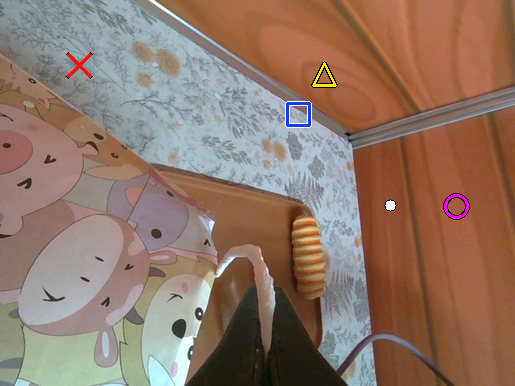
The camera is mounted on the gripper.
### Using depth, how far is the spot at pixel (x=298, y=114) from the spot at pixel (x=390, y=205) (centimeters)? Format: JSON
{"value_cm": 37.1}

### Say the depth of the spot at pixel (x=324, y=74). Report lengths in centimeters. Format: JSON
{"value_cm": 66.1}

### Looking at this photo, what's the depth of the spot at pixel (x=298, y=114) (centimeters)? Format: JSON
{"value_cm": 69.3}

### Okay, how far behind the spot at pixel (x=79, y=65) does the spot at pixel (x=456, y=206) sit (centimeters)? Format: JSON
{"value_cm": 40.8}

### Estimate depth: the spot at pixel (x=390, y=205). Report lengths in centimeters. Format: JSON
{"value_cm": 84.7}

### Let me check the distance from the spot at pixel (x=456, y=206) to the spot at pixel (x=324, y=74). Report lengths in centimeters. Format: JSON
{"value_cm": 44.9}

